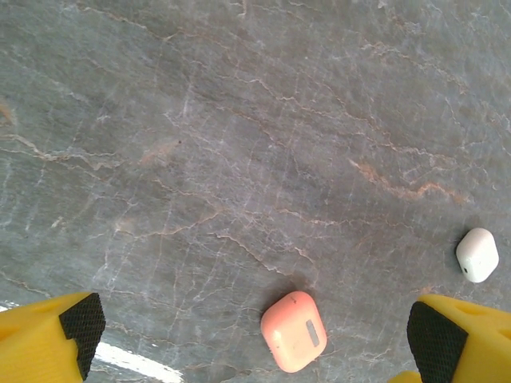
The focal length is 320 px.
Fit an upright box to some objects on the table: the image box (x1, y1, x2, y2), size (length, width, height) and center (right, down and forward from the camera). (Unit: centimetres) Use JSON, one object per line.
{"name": "orange earbud case", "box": [261, 291, 327, 373], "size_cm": [5.2, 4.3, 2.2], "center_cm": [2.6, 10.2, 23.2]}

